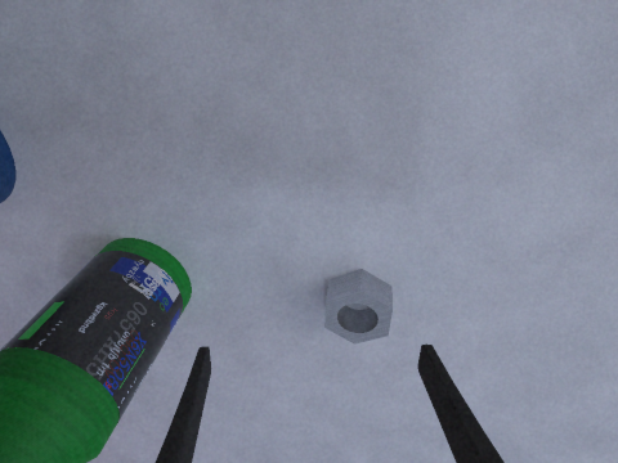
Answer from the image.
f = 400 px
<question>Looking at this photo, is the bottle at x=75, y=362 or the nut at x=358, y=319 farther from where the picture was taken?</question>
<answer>nut</answer>
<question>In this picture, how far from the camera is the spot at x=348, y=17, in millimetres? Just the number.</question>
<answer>171</answer>
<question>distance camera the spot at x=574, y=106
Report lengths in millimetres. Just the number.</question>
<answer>178</answer>
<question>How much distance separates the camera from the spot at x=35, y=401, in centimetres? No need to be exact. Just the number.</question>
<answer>16</answer>
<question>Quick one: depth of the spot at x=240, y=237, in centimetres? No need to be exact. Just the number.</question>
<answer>24</answer>
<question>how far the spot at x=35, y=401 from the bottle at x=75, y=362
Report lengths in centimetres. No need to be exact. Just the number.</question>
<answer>2</answer>
